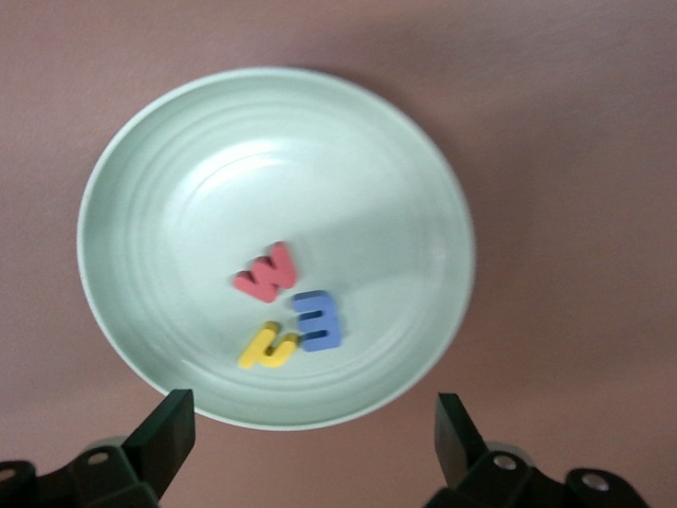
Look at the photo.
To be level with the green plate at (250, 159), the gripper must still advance 0.055 metres.
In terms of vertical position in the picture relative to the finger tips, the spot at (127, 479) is further down.
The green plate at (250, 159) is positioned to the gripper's left.
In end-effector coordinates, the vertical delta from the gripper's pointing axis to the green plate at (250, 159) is 0.109 metres up.
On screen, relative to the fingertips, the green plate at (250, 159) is higher.
